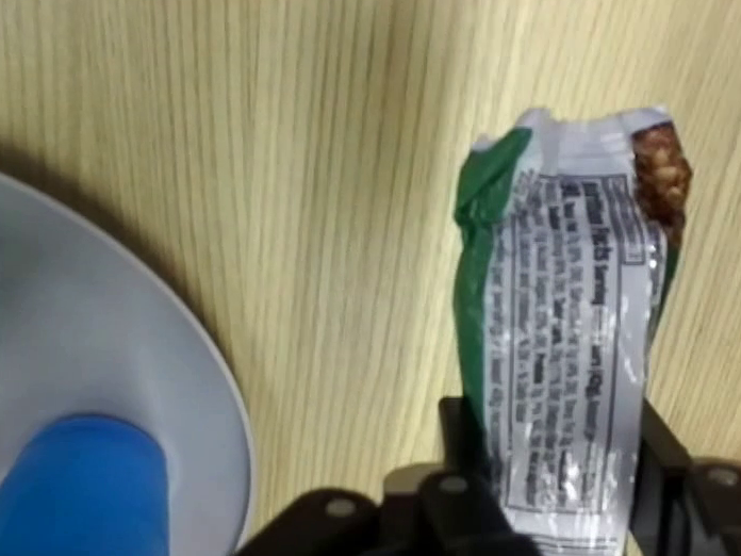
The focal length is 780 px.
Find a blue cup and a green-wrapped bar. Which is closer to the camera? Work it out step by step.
Blue cup: pixel (45, 522), depth ≈ 24.4 cm
Green-wrapped bar: pixel (560, 308), depth ≈ 12.9 cm
Depths: 12.9 < 24.4
Closer: green-wrapped bar
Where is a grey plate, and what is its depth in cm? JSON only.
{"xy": [65, 298], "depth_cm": 28.3}
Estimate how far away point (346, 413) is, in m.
0.33
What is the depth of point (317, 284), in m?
0.30
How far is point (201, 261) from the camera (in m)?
0.29
